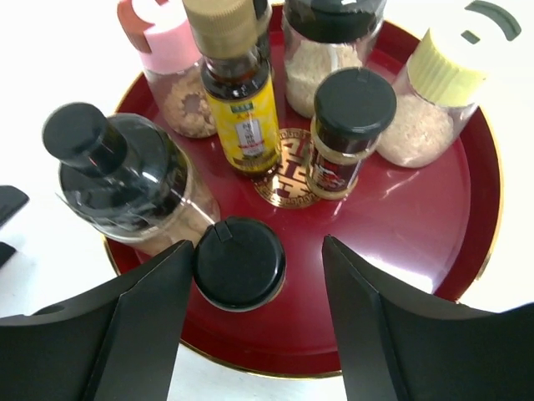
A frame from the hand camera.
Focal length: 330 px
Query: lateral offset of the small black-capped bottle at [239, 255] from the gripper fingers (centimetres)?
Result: 0.7 cm to the left, approximately.
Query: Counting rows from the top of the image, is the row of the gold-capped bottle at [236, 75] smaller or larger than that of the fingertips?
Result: The row number is smaller for the gold-capped bottle at [236, 75].
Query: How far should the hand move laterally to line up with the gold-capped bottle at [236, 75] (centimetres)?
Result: From here, 1.0 cm to the left.
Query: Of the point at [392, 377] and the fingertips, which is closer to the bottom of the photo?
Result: The point at [392, 377] is closer to the bottom edge than the fingertips.
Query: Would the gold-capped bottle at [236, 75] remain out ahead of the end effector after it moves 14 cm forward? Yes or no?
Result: no
